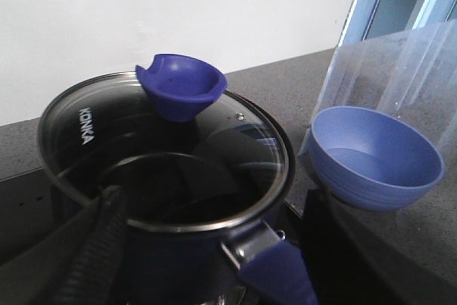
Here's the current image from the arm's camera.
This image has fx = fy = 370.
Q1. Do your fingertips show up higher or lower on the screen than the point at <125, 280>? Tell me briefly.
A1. The fingertips are higher in the image.

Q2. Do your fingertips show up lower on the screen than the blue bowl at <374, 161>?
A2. Yes.

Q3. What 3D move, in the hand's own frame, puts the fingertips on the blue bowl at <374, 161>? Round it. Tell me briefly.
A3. You'd move 21 cm right, 16 cm down and 33 cm forward.

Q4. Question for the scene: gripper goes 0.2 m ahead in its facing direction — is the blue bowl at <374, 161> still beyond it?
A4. yes

